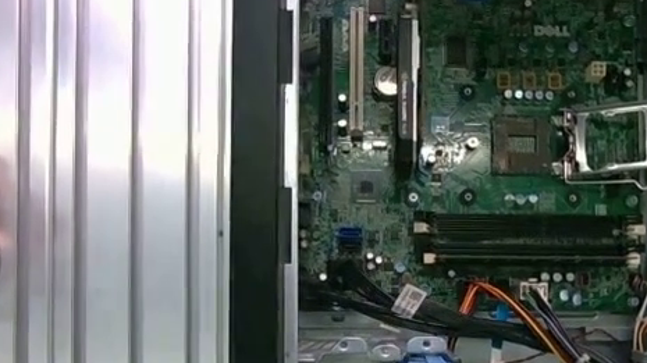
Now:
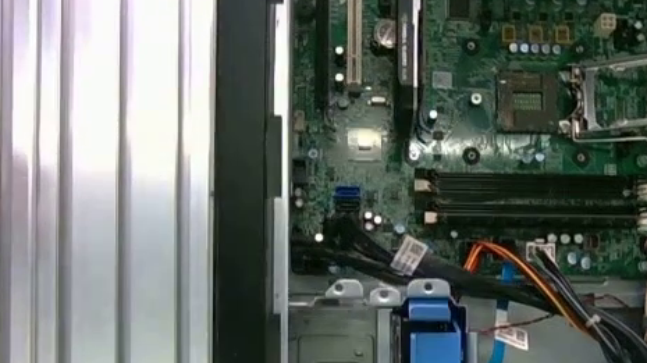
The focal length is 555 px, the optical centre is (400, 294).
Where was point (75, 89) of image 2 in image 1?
[90, 132]
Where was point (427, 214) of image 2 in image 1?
[426, 255]
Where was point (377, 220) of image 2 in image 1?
[378, 260]
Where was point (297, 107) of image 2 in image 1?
[302, 152]
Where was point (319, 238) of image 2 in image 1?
[323, 277]
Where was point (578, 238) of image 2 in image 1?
[569, 276]
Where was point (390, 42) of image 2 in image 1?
[390, 89]
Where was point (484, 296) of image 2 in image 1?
[480, 336]
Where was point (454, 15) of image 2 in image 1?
[451, 63]
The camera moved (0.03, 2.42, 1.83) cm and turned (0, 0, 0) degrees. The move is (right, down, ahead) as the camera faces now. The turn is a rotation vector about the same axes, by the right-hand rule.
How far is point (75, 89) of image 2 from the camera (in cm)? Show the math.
Match in image 1: (90, 132)
Lens distortion: small
Corrected for the turn = (90, 132) rotated by (0, 0, 0) degrees = (90, 132)
Shift in y = 132 - 89 = 43 px
Pixels from centre = 132 - 294 = -162 px
Depth = (focal length × move down - pixels from centre × move ahead) / shift = (555 × 2.42 - (-162) × 1.83) / 43 = (1343.1 - (-296.46)) / 43 = 1639.56 / 43 = 38.1 cm
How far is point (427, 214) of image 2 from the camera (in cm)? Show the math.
Match in image 1: (426, 255)
Lens distortion: small
Corrected for the turn = (426, 255) rotated by (0, 0, 0) degrees = (426, 255)
Shift in y = 255 - 214 = 41 px
Pixels from centre = 255 - 294 = -39 px
Depth = (focal length × move down - pixels from centre × move ahead) / shift = (555 × 2.42 - (-39) × 1.83) / 41 = (1343.1 - (-71.37)) / 41 = 1414.47 / 41 = 34.5 cm
